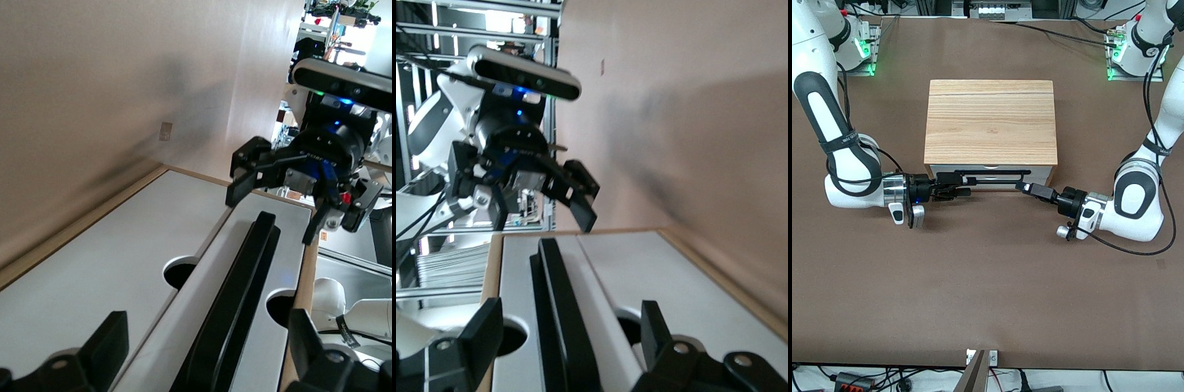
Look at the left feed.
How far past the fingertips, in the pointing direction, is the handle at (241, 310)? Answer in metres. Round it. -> The handle at (241, 310): 0.04 metres.
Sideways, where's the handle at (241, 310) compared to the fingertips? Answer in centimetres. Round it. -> 2 centimetres right, more or less.
